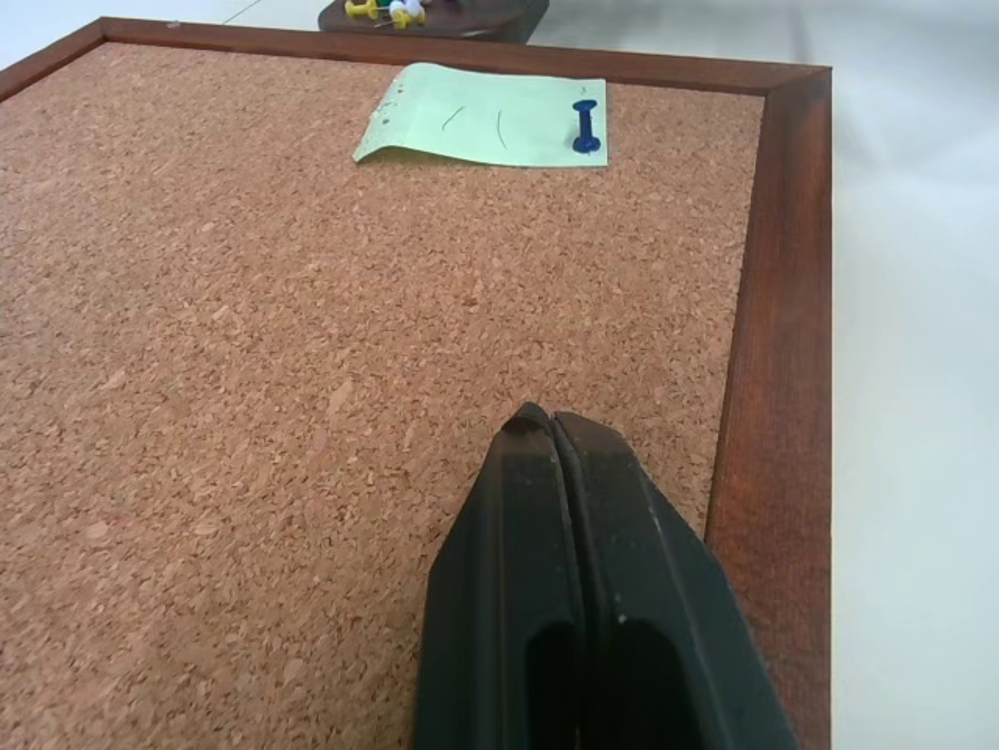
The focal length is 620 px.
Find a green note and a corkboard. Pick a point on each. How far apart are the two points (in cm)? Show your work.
Green note: at (515, 121), depth ~ 18.2 cm
Corkboard: at (272, 342), depth ~ 12.8 cm
Difference across the image ~ 8.7 cm
Depth difference = 18.2 - 12.8 = 5.4 cm
Total distance = sqrt(difference across the image**2 + depth difference**2) = sqrt(8.7**2 + 5.4**2) = 10.2 cm
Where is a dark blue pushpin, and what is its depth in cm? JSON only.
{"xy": [587, 141], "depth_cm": 17.1}
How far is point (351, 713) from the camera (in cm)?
8.2
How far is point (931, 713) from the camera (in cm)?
9.3
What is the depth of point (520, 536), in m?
0.067
